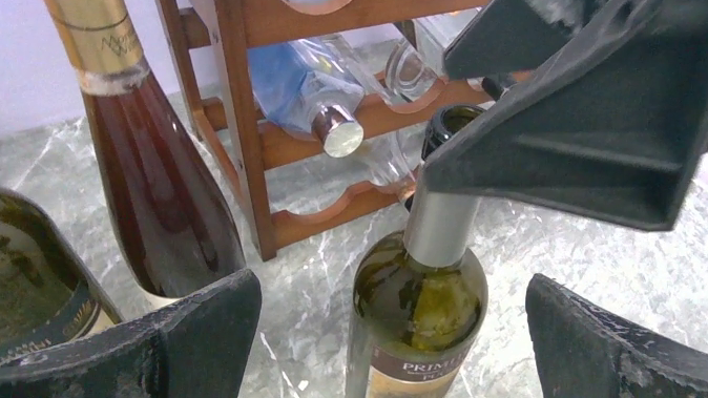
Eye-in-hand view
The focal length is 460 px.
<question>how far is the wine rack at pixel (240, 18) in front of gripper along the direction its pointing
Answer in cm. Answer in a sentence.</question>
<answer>The forward distance from the fingertips along the gripper's pointing direction to the wine rack is 19.2 centimeters.</answer>
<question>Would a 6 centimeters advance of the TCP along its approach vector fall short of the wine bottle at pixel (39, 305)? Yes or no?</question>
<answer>no</answer>
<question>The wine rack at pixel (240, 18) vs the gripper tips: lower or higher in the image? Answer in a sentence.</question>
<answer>In the image, the wine rack at pixel (240, 18) appears higher than the gripper tips.</answer>
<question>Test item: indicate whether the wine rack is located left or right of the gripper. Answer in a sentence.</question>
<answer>In the photo, the wine rack is found to the left of the gripper.</answer>
